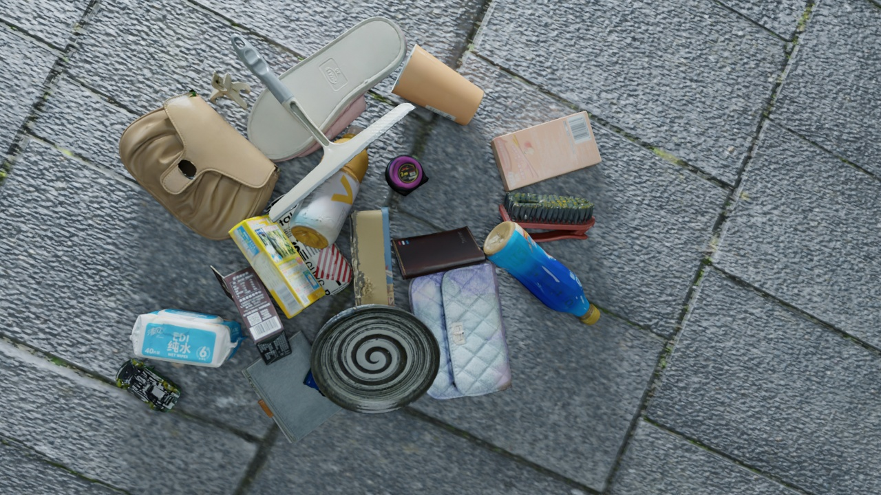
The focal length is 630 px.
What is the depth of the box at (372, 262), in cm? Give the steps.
Endpoints: (368, 210), (374, 304)
Actual size: about 13.4 cm
Size in pixels = sqrt((374 - 368)^2 + (304 - 210)^2) = 94 px
Depth = focal length * actual size / size in pixels = 630 * 13.4 / 94 = 89.8 cm
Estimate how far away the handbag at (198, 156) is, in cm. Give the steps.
Endpoints: (144, 115), (254, 216)
Actual size: about 20.5 cm
Size in pixels = sqrt((254 - 144)^2 + (216 - 115)^2) = 149 px
Depth = focal length * actual size / size in pixels = 630 * 20.5 / 149 = 86.7 cm
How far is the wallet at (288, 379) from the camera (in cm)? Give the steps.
Endpoints: (259, 359), (310, 432)
Actual size: about 13.0 cm
Size in pixels = sqrt((310 - 259)^2 + (432 - 359)^2) = 89 px
Depth = focal length * actual size / size in pixels = 630 * 13.0 / 89 = 92.0 cm
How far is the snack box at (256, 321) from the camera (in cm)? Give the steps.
Endpoints: (211, 265), (267, 364)
Actual size: about 15.5 cm
Size in pixels = sqrt((267 - 211)^2 + (364 - 265)^2) = 114 px
Depth = focal length * actual size / size in pixels = 630 * 15.5 / 114 = 85.7 cm
